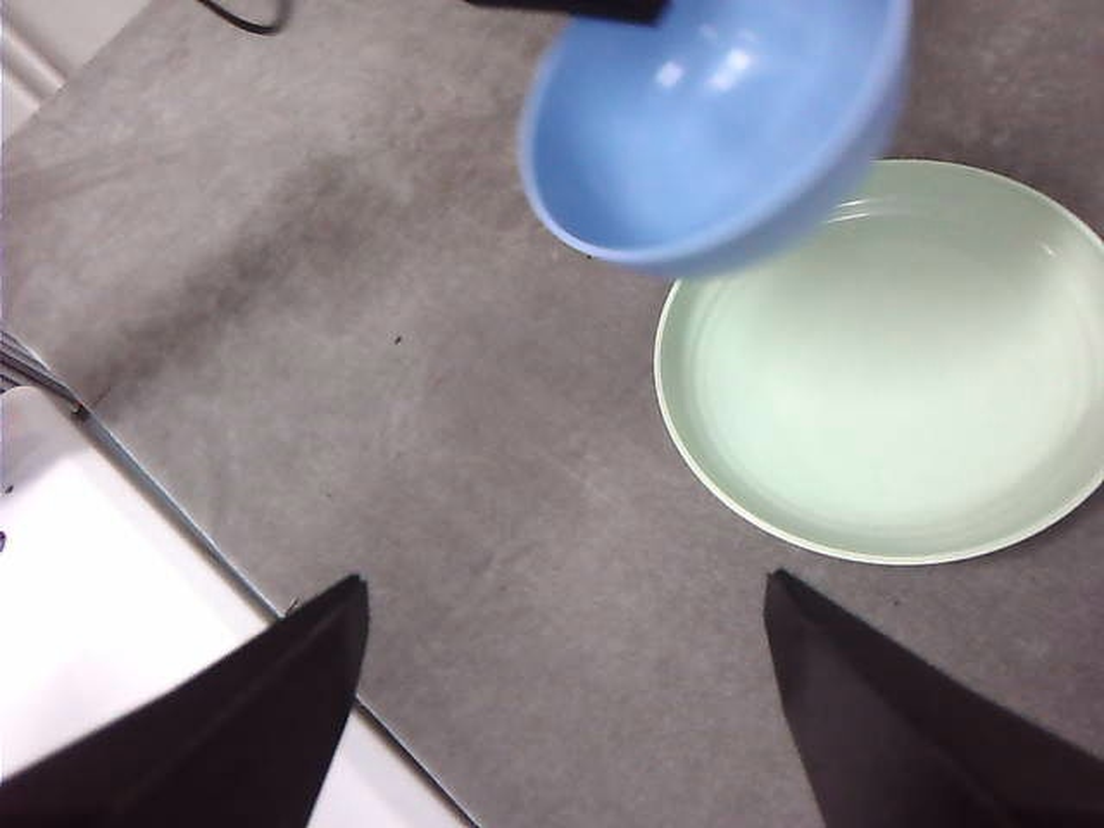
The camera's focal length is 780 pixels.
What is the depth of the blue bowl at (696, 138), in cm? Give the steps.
Physical size ≈ 13.5 cm
Edges: (520, 138), (889, 138)
Size in pixels = 889 - 520 = 369 px
Distance = focal length * physical size / size in pixels = 780 * 13.5 / 369 = 28.5 cm
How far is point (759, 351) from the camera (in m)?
0.38
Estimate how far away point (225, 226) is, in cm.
54.0
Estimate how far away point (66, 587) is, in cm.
44.1
